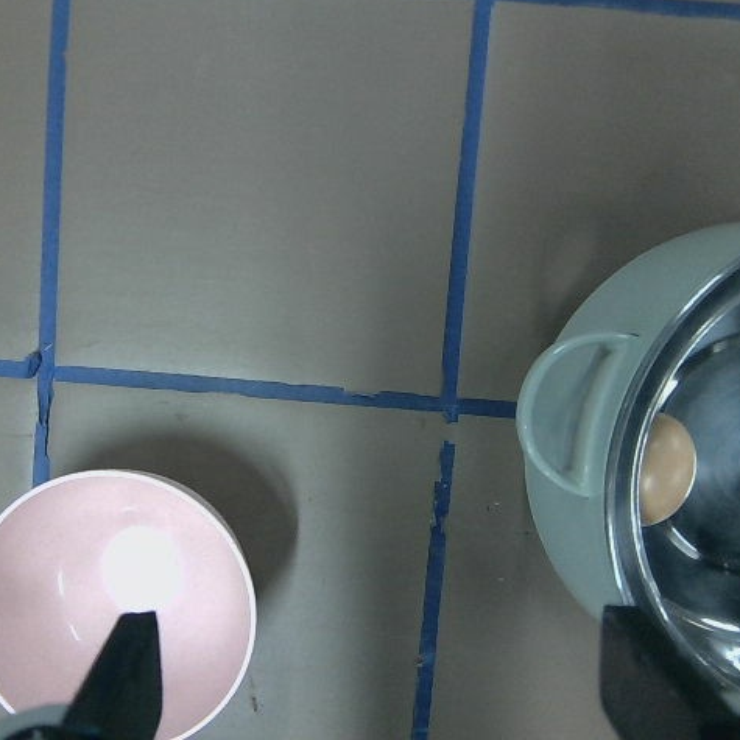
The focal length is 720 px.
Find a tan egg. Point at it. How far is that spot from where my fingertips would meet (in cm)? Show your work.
Where the fingertips would meet: pixel (374, 628), depth: about 16.0 cm
Tan egg: pixel (666, 471), depth: about 35.0 cm
Forward = object depth - fingertip depth = 35.0 - 16.0 = 19.0 cm
Right of the fingertips: about 15.6 cm
Down from the fingertips: about -0.8 cm
Total distance = sqrt(forward^2 + right^2 + down^2) = sqrt(19.0^2 + 15.6^2 + (-0.8)^2) = 24.6 cm
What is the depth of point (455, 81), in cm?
41.4
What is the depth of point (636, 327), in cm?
31.0
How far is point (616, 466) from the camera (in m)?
0.30
